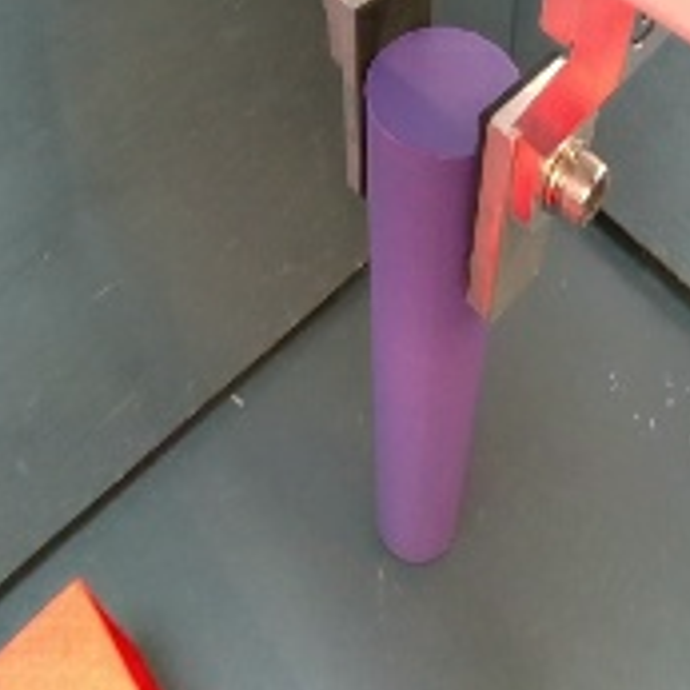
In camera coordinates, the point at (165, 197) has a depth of 25.4 centimeters.
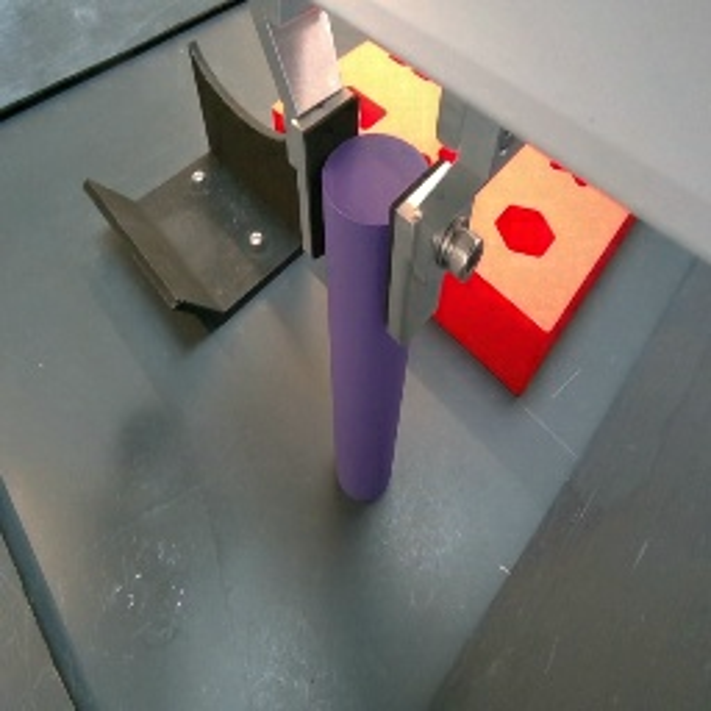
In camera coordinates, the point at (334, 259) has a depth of 14.6 centimeters.
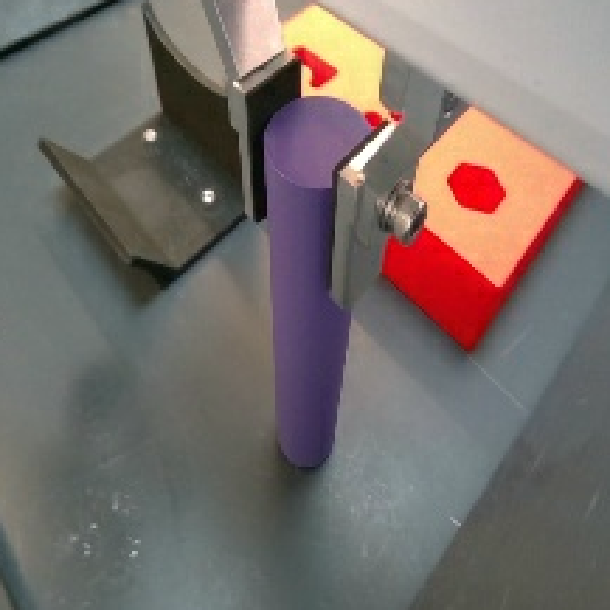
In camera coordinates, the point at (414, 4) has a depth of 7.1 centimeters.
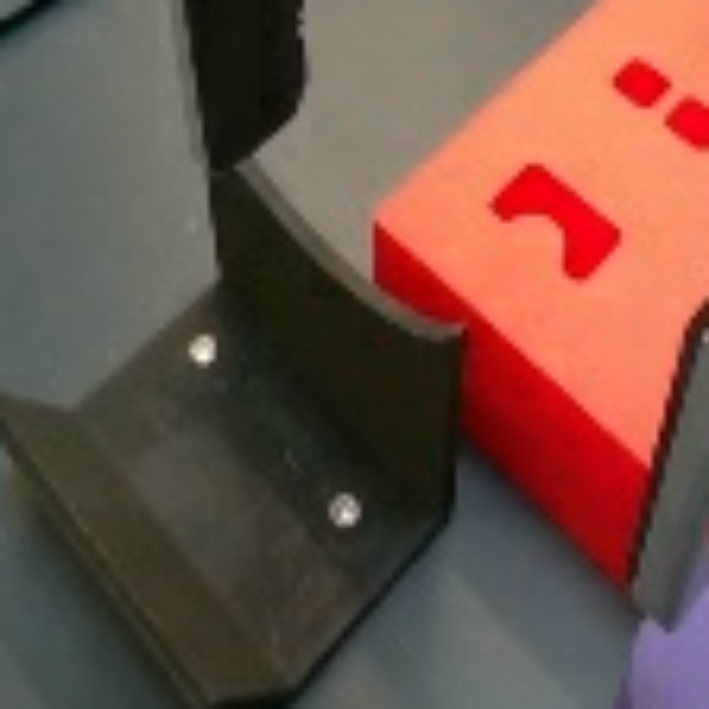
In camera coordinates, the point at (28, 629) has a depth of 32.5 centimeters.
